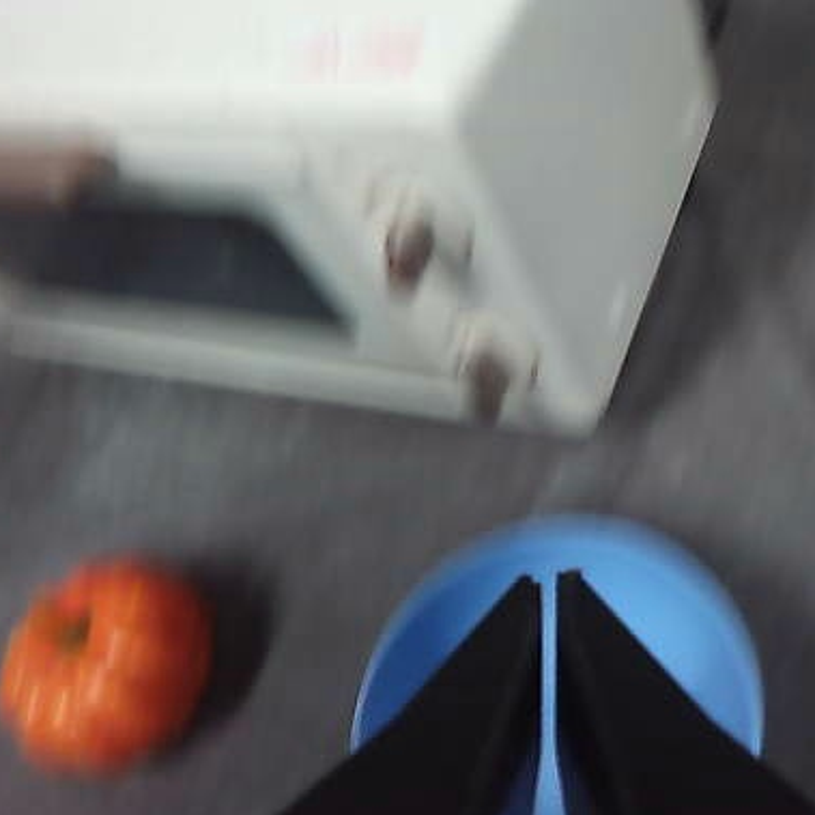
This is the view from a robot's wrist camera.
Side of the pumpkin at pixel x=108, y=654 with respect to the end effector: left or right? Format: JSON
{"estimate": "left"}
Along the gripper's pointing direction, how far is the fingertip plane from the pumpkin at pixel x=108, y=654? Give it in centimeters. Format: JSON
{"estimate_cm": 20.1}
